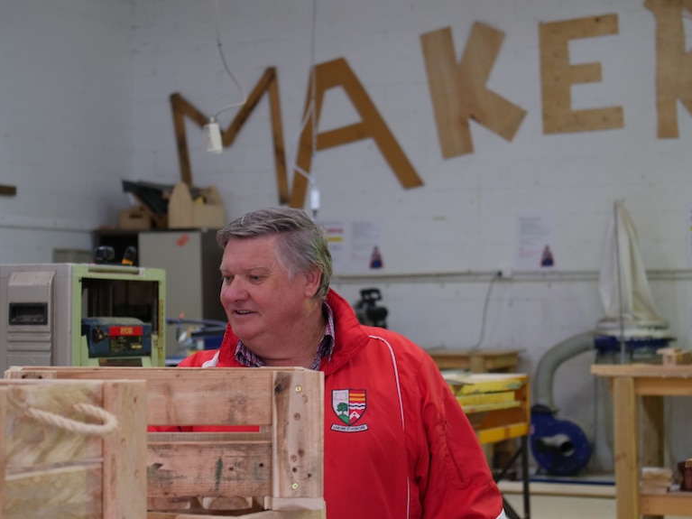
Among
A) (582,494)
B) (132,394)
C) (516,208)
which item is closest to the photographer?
(132,394)

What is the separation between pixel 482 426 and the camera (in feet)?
16.8

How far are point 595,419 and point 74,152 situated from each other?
451 cm

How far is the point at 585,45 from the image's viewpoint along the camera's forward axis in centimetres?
780

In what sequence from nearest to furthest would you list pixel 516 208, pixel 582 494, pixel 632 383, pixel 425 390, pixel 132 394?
pixel 132 394 → pixel 425 390 → pixel 632 383 → pixel 582 494 → pixel 516 208

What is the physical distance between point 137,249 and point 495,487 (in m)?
6.24

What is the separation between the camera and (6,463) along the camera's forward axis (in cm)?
148

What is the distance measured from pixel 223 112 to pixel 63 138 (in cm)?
134

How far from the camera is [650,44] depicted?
765 centimetres

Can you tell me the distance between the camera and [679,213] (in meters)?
7.56

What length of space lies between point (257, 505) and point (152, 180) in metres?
7.25

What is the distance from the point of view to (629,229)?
7.39 m

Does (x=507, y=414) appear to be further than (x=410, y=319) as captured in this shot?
No

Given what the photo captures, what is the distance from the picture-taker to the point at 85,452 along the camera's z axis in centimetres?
161

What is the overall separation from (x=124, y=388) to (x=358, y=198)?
22.2 feet

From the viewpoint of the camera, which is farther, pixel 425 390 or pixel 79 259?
pixel 79 259

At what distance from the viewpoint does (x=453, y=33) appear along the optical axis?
813 cm

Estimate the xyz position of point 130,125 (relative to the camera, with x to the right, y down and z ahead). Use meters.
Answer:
(-1.86, -1.15, 9.06)

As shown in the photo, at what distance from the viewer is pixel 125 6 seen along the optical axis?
9.02 meters

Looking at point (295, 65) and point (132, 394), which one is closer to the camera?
point (132, 394)

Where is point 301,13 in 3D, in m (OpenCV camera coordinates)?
(-0.36, -2.00, 8.57)

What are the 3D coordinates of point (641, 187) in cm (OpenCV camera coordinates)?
(214, -52, 766)

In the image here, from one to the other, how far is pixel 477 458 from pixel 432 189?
574 cm
